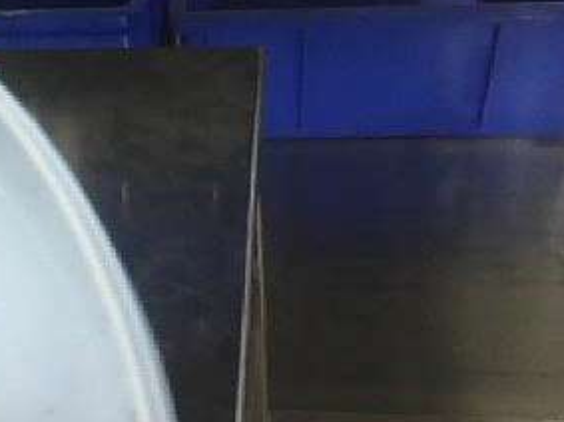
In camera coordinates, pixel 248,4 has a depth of 111.6 centimetres.
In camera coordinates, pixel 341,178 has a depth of 110.7 centimetres.
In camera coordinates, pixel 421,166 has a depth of 111.5 centimetres.
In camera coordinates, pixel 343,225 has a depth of 105.0 centimetres.
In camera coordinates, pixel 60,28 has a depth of 95.5 centimetres.
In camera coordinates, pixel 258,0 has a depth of 112.4 centimetres.
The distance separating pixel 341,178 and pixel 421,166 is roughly 8.7 centimetres.
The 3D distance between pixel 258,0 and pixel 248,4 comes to 1.5 centimetres.
